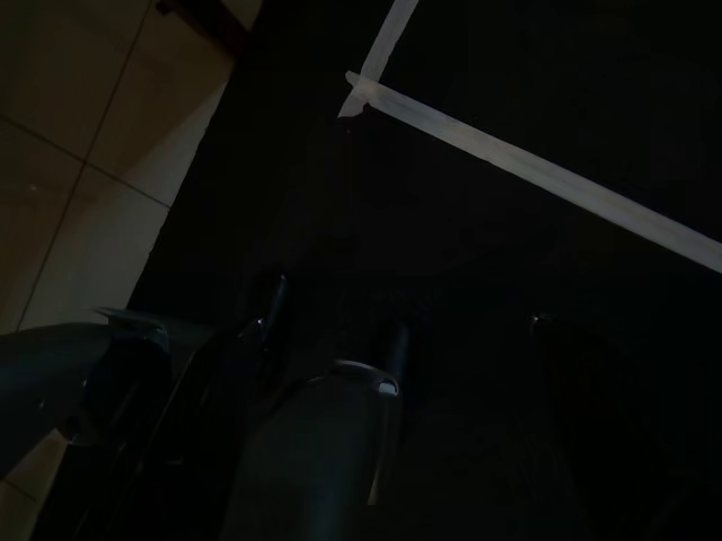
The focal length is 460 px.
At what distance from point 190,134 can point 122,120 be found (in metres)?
0.121

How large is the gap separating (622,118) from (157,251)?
0.673m

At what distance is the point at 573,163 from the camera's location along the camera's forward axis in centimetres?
58.9

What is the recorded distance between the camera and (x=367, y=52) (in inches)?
25.30

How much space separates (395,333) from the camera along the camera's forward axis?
1.992ft

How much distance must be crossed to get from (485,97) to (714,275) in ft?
1.180

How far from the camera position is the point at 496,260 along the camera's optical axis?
59.6cm

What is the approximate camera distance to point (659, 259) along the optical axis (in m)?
0.562

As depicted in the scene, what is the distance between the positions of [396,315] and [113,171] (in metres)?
0.495

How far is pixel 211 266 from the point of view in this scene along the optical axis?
67.1cm

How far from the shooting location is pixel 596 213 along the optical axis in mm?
580

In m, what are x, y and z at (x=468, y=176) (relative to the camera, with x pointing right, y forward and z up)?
(0.146, 0.610, 0.118)

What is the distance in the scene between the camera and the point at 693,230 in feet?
1.838

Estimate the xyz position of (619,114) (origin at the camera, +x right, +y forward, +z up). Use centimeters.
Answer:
(33.6, 58.5, 19.4)

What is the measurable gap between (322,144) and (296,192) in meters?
0.077

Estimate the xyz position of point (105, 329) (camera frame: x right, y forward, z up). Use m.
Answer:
(-0.200, 0.356, -0.051)

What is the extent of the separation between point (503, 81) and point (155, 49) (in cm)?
53.5

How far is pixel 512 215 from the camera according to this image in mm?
597
